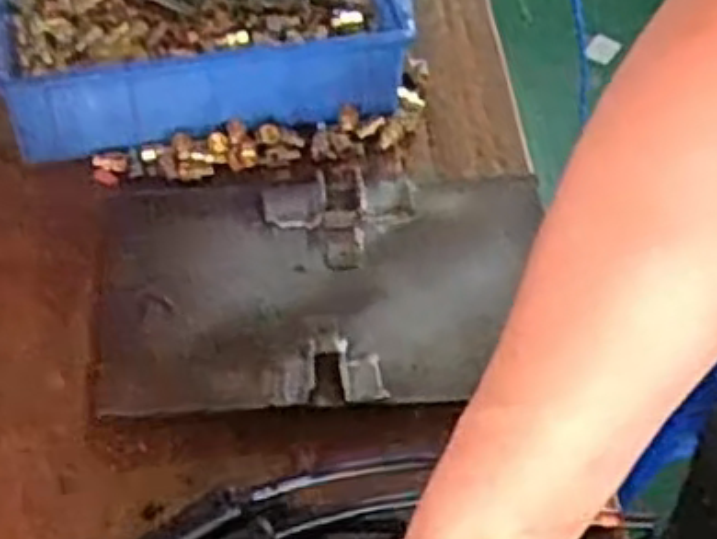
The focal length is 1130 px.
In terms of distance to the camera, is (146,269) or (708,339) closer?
(708,339)

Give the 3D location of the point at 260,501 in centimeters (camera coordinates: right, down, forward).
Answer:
(-5.1, 12.1, 59.2)

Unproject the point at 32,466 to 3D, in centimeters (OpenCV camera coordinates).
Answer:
(-18.7, 11.3, 64.9)

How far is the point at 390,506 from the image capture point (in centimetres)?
60.3

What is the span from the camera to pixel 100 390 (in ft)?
2.196

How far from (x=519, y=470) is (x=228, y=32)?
1.714 ft

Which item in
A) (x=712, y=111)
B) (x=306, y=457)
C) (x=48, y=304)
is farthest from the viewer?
(x=48, y=304)

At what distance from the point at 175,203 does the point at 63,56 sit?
16.4cm

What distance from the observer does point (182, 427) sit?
0.657m

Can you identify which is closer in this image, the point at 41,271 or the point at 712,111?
the point at 712,111

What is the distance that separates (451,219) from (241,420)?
210mm

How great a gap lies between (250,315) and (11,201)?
18.7cm

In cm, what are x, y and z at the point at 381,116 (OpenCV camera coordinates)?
(1.7, -11.1, 82.5)

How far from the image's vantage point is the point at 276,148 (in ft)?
2.643

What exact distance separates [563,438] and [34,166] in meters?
0.501

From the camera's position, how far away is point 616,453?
41.4 cm

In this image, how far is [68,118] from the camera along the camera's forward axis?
75.4 cm

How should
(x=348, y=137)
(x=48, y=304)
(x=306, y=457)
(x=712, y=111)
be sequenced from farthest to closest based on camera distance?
(x=348, y=137)
(x=48, y=304)
(x=306, y=457)
(x=712, y=111)

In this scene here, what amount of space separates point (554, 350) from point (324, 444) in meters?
0.270

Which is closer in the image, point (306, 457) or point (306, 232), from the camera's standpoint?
point (306, 457)

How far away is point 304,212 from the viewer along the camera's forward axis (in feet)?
2.470

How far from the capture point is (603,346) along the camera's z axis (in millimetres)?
392

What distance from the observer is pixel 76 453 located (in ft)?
2.133
